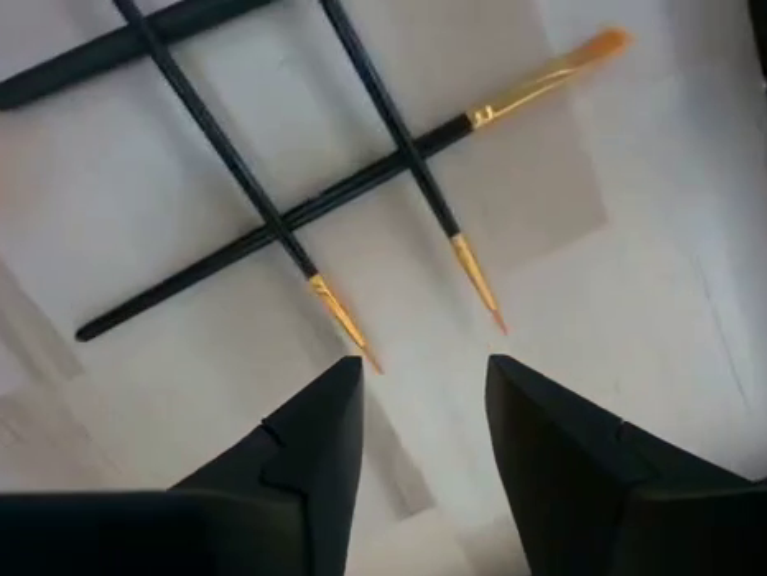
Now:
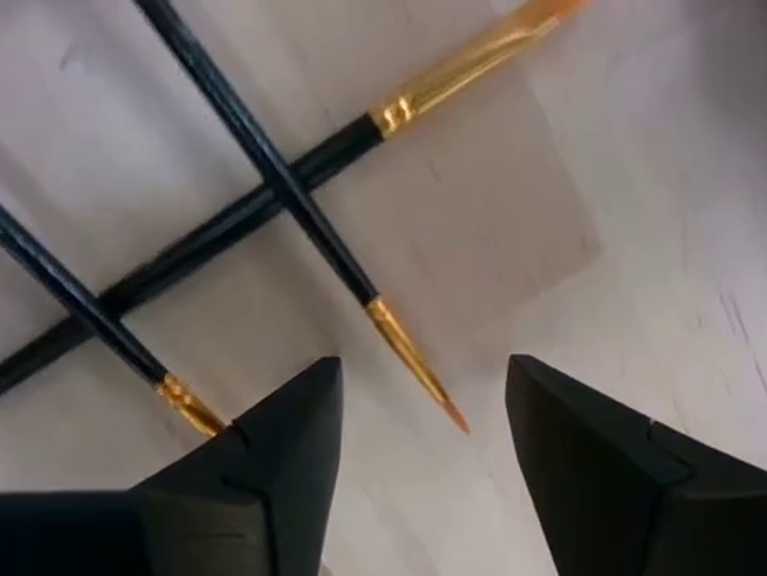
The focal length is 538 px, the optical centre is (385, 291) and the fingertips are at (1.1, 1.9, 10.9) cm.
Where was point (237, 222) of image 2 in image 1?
[374, 176]
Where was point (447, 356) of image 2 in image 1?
[498, 279]
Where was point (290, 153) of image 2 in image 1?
[414, 133]
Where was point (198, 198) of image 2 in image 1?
[347, 159]
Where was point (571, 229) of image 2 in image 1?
[587, 206]
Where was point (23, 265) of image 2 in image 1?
[240, 187]
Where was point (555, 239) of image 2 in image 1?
[578, 209]
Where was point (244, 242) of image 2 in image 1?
[377, 189]
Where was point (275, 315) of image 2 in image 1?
[391, 239]
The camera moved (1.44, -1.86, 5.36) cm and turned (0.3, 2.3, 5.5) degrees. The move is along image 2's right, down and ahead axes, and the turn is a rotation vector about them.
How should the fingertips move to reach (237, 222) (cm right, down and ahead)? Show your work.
Match in image 1: (374, 176)
Lens distortion: small
Corrected for the turn = (374, 176) rotated by (-0.3, -2.3, -5.5) degrees = (342, 181)
Shift in x = 342 - 237 = 105 px
Pixels from centre = 342 - 385 = -43 px
Depth = (focal length · move right - pixels from centre · move ahead) / shift = (538 · 1.44 - (-43) · 5.36) / 105 = (774.72 - (-230.48)) / 105 = 1005.2 / 105 = 9.6 cm
Right of the camera = (x - centre x) · depth / focal length = (237 - 385) · 9.6 / 538 = -2.6 cm
Down from the camera = (y - centre y) · depth / focal length = (222 - 291) · 9.6 / 538 = -1.2 cm
Offset = (right, down, depth) - fingertips = (-2.6, -1.2, 9.6) - (1.1, 1.9, 10.9) = (-3.7, -3.1, -1.3) cm
Is that point where the fingertips would close? no
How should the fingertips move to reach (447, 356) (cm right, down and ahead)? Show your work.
Match in image 1: (498, 279)
Lens distortion: small
Corrected for the turn = (498, 279) rotated by (-0.3, -2.3, -5.5) degrees = (474, 272)
Shift in y = 272 - 356 = -84 px
Pixels from centre = 272 - 291 = -19 px
Depth = (focal length · move down - pixels from centre · move ahead) / shift = (538 · (-1.86) - (-19) · 5.36) / (-84) = (-1000.68 - (-101.84)) / (-84) = -898.84 / (-84) = 10.7 cm
Right of the camera = (x - centre x) · depth / focal length = (447 - 385) · 10.7 / 538 = 1.2 cm
Down from the camera = (y - centre y) · depth / focal length = (356 - 291) · 10.7 / 538 = 1.3 cm
Offset = (right, down, depth) - fingertips = (1.2, 1.3, 10.7) - (1.1, 1.9, 10.9) = (0.1, -0.6, -0.2) cm
Is that point where the fingertips would close? yes
